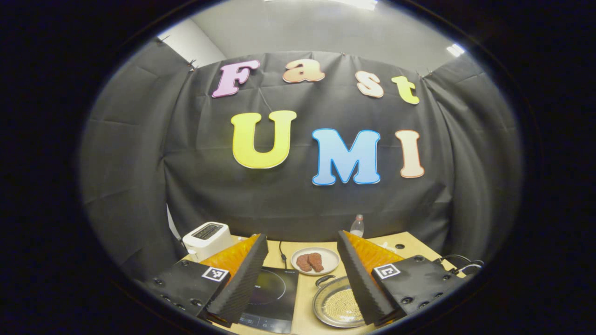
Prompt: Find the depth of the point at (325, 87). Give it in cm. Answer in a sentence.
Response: Looking through the camera, the point at (325, 87) is about 86 cm away.

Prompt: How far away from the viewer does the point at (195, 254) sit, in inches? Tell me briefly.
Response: The point at (195, 254) sits 15 in from the camera.

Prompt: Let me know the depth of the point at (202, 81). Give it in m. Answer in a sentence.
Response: The camera sees the point at (202, 81) at a depth of 0.88 m.

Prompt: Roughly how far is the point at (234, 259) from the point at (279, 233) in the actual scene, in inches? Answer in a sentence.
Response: The segment joining the point at (234, 259) and the point at (279, 233) has a length of 30 in.

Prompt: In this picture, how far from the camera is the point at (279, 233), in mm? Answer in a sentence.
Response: Along the camera's viewing axis, the point at (279, 233) is 779 mm out.

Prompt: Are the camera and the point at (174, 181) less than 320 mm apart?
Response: No.

